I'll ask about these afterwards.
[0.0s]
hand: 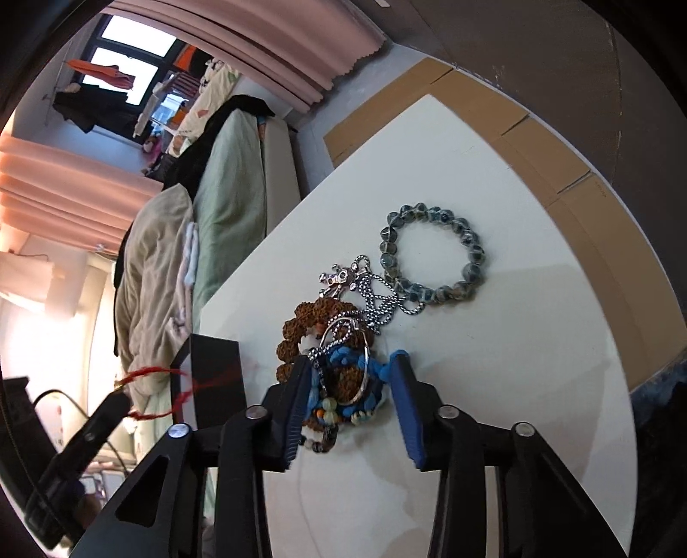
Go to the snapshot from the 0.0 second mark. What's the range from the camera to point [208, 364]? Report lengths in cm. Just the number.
23.6
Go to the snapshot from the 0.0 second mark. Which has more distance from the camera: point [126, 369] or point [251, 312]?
point [126, 369]
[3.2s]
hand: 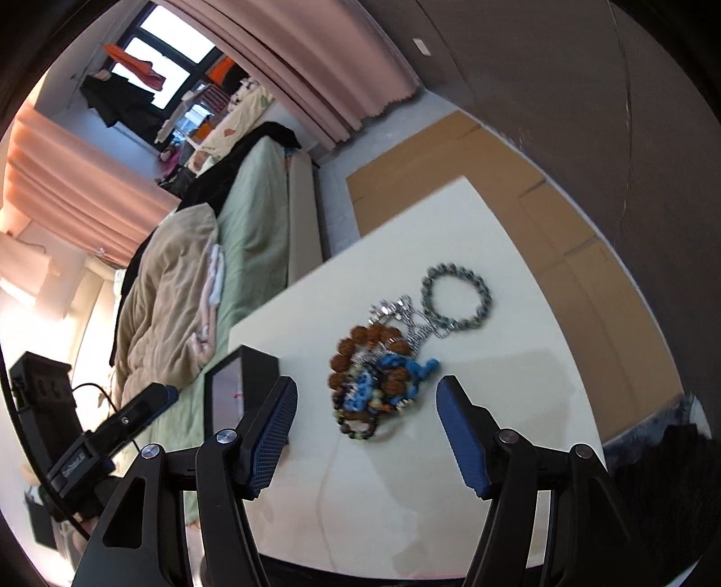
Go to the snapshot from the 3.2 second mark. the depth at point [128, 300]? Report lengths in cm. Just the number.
71.2
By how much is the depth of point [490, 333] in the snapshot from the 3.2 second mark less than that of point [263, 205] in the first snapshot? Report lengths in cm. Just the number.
51.3
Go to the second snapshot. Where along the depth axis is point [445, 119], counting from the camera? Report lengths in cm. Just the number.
103.3
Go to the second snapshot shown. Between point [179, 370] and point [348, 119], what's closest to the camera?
point [179, 370]
